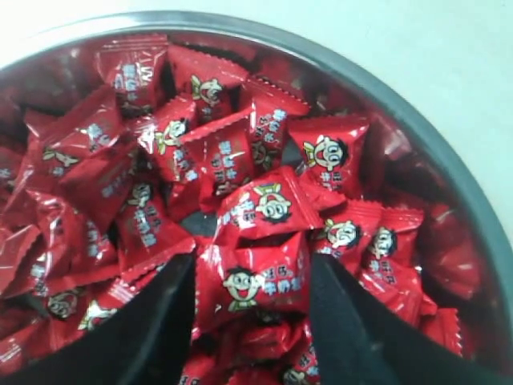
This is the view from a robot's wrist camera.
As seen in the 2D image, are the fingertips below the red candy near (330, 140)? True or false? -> True.
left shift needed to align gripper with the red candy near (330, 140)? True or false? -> False.
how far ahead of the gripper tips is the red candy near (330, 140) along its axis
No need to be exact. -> 44 millimetres.
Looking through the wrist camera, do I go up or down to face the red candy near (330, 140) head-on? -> Up.
